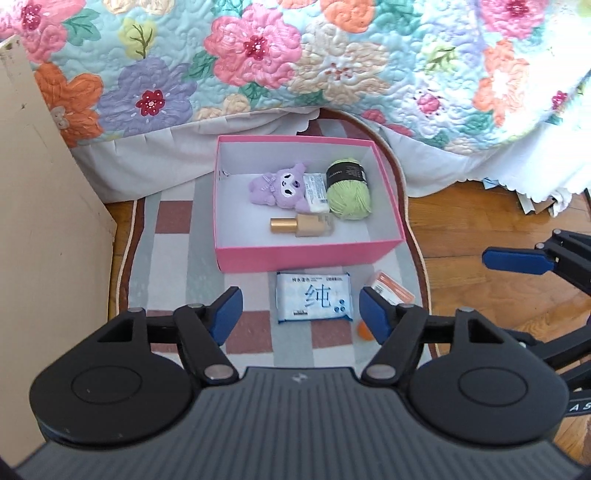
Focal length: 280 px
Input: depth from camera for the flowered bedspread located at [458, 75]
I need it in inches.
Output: Depth: 12.2in.
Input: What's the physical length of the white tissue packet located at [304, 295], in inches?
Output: Probably 4.7in.
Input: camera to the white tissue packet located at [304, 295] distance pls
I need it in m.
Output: It's 0.423m away.
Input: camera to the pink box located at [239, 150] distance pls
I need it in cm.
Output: Roughly 45.9cm from the viewpoint.
